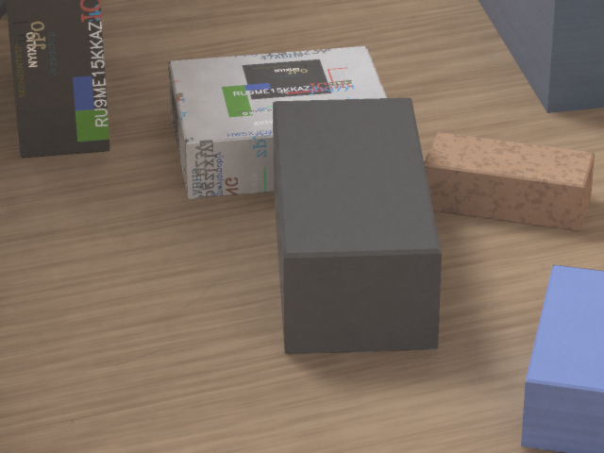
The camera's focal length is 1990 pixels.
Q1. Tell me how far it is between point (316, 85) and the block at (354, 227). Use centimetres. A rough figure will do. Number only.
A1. 14

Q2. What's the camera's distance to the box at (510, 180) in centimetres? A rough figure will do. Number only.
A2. 77

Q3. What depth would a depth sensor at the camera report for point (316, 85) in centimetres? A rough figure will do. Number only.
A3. 83

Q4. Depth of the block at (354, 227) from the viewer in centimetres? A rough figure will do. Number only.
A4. 70

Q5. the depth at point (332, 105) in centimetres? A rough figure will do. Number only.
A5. 78

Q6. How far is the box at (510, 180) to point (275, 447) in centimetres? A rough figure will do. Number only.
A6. 17

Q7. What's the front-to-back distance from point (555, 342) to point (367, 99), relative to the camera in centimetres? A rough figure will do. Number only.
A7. 11

